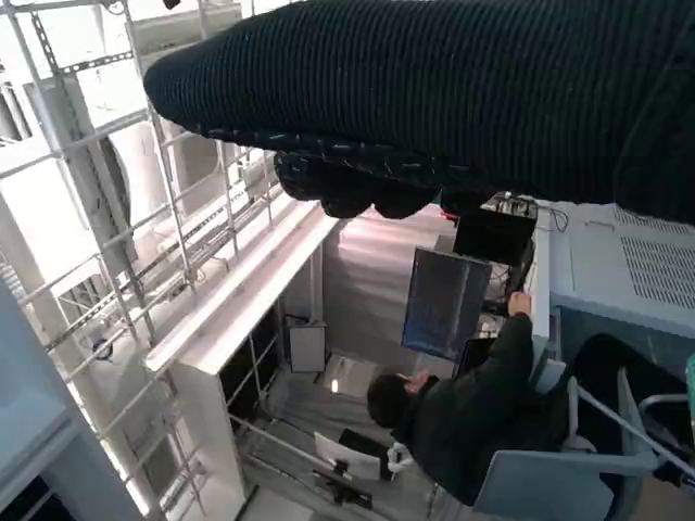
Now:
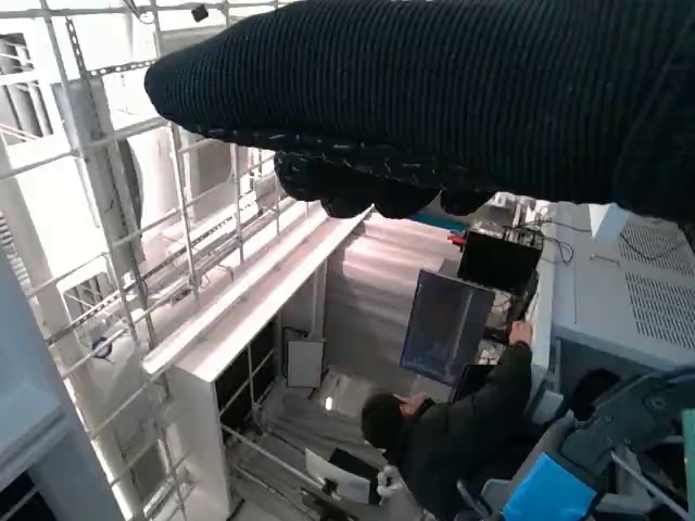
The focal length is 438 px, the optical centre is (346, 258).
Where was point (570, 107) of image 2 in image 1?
on the gripper
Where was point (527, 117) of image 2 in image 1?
on the gripper
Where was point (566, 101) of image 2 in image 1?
on the gripper
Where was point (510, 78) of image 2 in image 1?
on the gripper
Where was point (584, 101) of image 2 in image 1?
on the gripper
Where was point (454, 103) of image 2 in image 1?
on the gripper
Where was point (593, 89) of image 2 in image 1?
on the gripper
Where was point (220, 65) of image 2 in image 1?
on the gripper
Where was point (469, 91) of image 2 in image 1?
on the gripper
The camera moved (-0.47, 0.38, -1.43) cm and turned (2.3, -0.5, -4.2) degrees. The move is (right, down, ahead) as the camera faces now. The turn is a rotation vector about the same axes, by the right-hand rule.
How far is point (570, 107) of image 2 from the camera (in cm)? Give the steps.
Match in image 1: it moves with the camera, so can't triangulate
Depth ≈ 5.6 cm
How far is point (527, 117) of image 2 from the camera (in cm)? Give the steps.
Match in image 1: it moves with the camera, so can't triangulate
Depth ≈ 5.8 cm
